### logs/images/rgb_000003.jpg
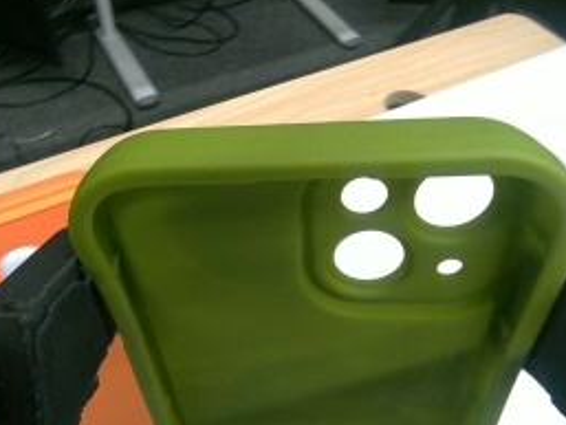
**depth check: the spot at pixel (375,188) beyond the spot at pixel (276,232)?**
Yes.

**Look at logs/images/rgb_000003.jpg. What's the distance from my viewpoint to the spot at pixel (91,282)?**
7.8 centimetres.

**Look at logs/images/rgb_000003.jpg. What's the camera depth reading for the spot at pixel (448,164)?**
6.5 centimetres.

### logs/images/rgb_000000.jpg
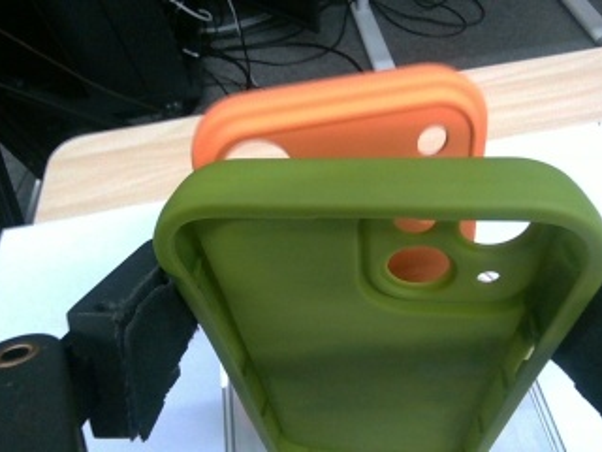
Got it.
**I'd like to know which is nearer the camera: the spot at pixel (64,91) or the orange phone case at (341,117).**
The orange phone case at (341,117).

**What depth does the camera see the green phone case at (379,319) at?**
8.6 centimetres.

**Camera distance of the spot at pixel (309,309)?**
8.7 centimetres.

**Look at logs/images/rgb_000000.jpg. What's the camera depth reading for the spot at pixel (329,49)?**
140.2 centimetres.

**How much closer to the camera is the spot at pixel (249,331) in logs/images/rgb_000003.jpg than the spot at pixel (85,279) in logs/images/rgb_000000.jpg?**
16.3 centimetres.

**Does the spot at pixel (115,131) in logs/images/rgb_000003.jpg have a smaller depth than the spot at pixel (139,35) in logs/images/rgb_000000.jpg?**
No.

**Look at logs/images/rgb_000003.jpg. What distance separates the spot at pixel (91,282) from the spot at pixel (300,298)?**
3.6 centimetres.

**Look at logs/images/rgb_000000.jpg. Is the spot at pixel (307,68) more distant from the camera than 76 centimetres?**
Yes.

